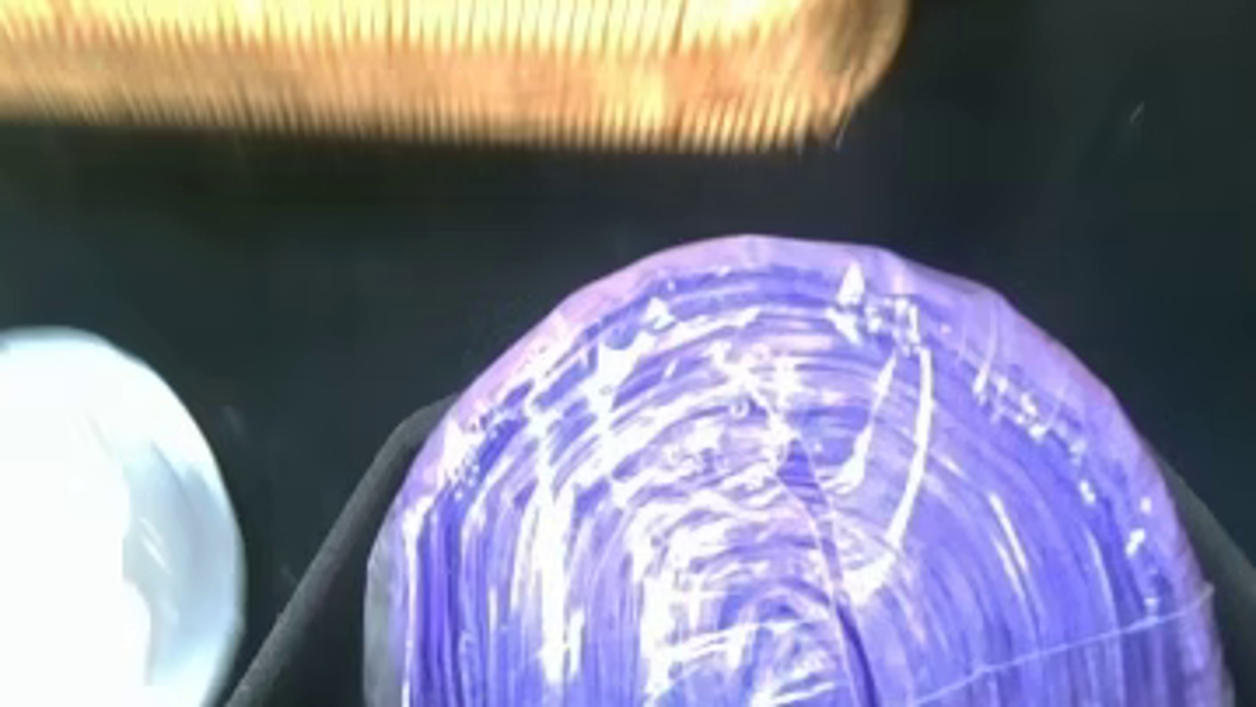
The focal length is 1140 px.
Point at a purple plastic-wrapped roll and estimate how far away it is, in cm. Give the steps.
Position in the image: (795, 684)
Endpoints: (369, 663), (1219, 663)
Span in the image = 1219 - 369 = 850 px
Actual span ≈ 6.6 cm
Depth = focal length × actual span / span in the image = 1140 × 6.6 / 850 = 8.9 cm
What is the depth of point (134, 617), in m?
0.23
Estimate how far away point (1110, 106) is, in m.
0.22
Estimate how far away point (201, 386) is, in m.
0.26
